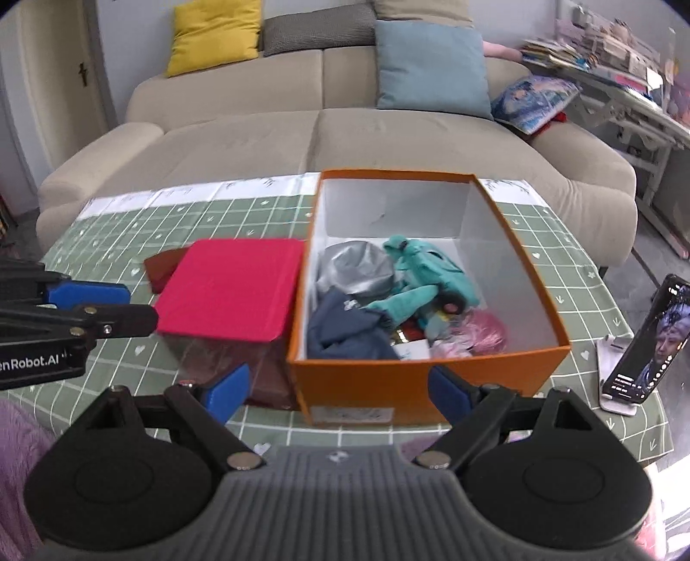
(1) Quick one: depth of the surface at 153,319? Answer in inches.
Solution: Looks like 6.5 in.
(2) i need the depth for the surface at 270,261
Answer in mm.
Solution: 266 mm or so.
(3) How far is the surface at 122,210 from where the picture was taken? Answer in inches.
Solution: Its depth is about 24.0 in.
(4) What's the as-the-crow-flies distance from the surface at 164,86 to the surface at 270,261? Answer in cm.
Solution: About 138.5 cm apart.
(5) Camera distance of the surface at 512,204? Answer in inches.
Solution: 21.8 in, roughly.
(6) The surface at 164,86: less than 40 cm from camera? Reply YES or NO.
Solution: NO
